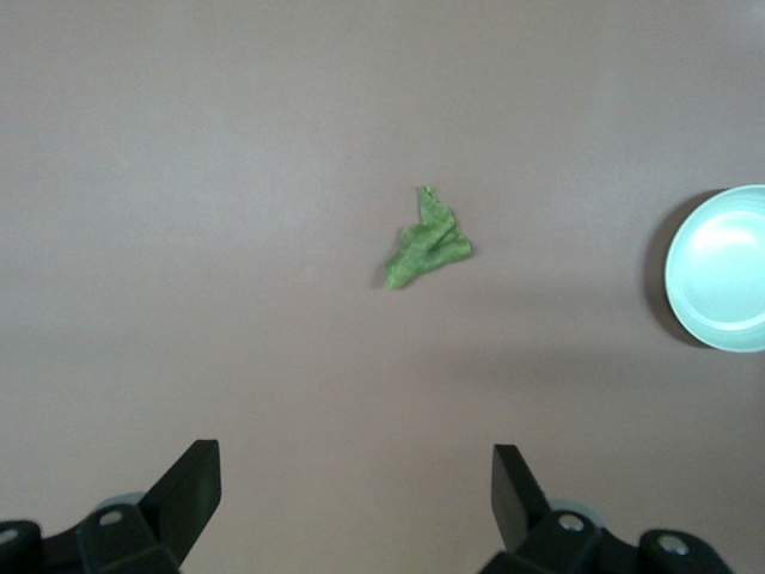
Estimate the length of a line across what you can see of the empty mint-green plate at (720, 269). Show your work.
True size ~ 18.3 cm
Edges: (714, 195), (714, 347)
Size in pixels = 347 - 195 = 152 px
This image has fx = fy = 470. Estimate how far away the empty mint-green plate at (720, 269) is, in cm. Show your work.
Distance = focal length * true size / size in pixels = 470 * 18.3 / 152 = 56.6 cm
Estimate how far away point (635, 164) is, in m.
0.555
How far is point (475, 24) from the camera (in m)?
0.537
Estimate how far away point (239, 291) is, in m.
0.580
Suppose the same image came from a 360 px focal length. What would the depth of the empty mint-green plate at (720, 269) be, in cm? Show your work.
Distance = focal length * true size / size in pixels = 360 * 18.3 / 152 = 43.3 cm
